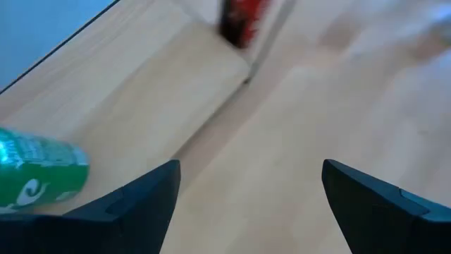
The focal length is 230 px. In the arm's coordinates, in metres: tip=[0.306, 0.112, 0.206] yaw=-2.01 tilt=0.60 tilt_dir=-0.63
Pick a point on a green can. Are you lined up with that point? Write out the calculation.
Green can: pixel (35, 176)
Spot straight below the gripper: (215, 180)
Offset right in the picture ≈ -0.148 m
Offset up in the picture ≈ 0.000 m
Picture right, in the arm's axes = (cos(yaw), sin(yaw)) = (cos(-2.01), sin(-2.01)) = (-0.425, -0.905)
Picture up, in the arm's axes = (-sin(yaw), cos(yaw)) = (0.905, -0.425)
Move = offset right · picture right + offset up · picture up = -0.148 · (-0.425, -0.905) + 0.000 · (0.905, -0.425) = (0.063, 0.134) m
Goal = tip + move = (0.306, 0.112) + (0.063, 0.134) = (0.369, 0.246) m
Length of the move = √(0.063² + 0.134²) = 0.148 m
Lined up (within 0.02 m)? 0.148 ≥ 0.02, so no
